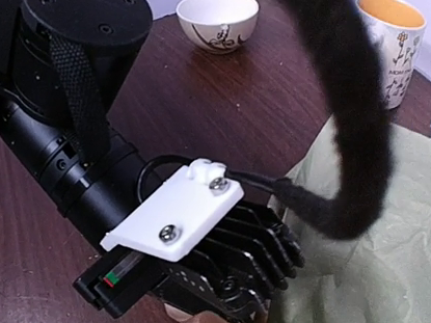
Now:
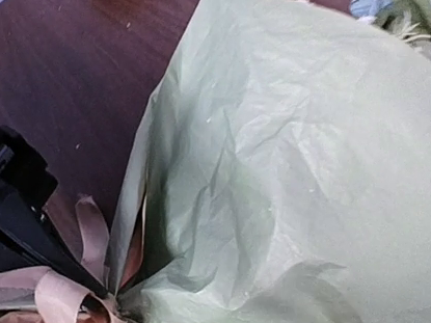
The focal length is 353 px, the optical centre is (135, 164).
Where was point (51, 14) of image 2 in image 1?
[156, 68]
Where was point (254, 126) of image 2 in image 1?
[392, 228]
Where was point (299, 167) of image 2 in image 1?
[424, 265]
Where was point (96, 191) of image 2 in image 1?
hidden
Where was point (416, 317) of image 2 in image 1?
out of view
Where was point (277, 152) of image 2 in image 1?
[409, 251]
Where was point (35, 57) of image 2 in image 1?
[136, 105]
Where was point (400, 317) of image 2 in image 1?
out of view
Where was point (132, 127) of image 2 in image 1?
hidden
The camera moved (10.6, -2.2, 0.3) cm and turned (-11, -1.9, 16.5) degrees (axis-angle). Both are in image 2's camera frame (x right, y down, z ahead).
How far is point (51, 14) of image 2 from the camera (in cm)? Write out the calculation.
Same point in image 1: (156, 68)
Lens distortion: too large to triangulate
Estimated depth ≈ 44.3 cm
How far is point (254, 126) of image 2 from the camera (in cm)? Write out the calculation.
Same point in image 1: (392, 228)
Lens distortion: too large to triangulate
Estimated depth ≈ 16.9 cm
